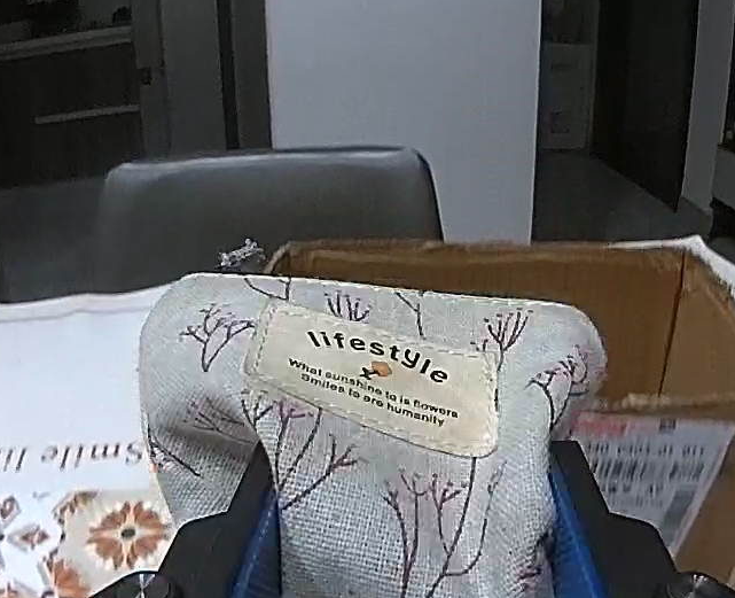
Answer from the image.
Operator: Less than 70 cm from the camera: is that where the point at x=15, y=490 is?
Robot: Yes.
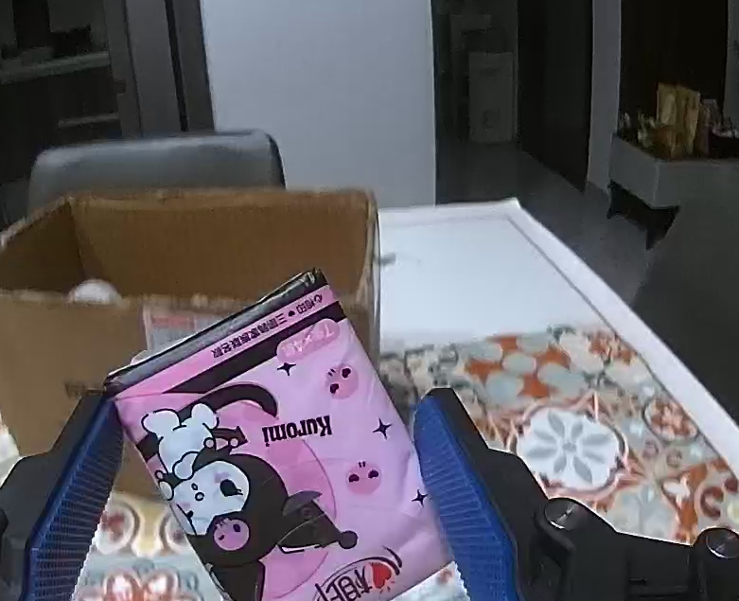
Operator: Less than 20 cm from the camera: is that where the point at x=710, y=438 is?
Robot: No.
